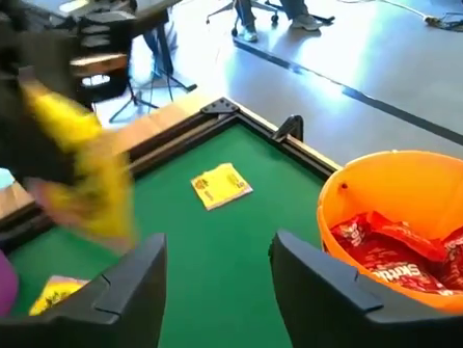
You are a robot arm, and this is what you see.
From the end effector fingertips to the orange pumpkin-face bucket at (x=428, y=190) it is 37 cm.
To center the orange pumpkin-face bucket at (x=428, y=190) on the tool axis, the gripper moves 25 cm right and 8 cm down.
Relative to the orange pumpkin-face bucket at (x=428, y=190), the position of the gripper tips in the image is lower.
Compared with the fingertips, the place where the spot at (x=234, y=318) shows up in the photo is lower.
